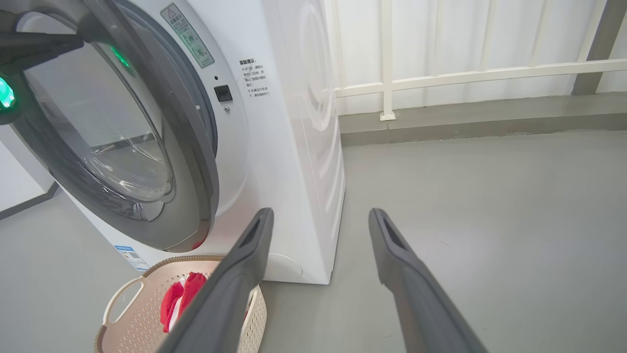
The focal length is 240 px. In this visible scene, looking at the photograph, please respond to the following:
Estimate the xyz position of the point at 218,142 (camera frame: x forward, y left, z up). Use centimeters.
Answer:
(41.1, 15.9, 9.0)

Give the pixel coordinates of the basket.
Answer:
(127, 294)

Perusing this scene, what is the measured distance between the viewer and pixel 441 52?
1.074 metres

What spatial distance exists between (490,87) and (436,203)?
841mm

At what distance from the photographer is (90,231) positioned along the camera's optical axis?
1.018 meters

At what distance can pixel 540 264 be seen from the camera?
54.0 cm

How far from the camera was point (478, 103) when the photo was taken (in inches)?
46.91

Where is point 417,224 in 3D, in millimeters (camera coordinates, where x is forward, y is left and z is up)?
(716, -316, -88)

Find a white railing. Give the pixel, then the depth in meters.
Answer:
[387, 74], 1.136 meters

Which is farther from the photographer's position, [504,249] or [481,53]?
[481,53]

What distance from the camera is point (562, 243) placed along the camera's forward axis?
57.0 centimetres

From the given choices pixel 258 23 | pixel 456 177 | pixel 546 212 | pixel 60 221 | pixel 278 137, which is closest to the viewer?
pixel 258 23

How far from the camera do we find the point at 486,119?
1029 millimetres

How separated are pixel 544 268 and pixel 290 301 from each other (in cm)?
60.0

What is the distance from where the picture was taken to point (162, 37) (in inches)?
12.81

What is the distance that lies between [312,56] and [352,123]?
843mm

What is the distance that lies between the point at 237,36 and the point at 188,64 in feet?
0.328

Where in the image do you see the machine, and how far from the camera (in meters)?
[294,147], 0.368 meters

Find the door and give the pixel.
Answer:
[195, 195]

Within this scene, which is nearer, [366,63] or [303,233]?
[303,233]

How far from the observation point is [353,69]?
1.197 metres
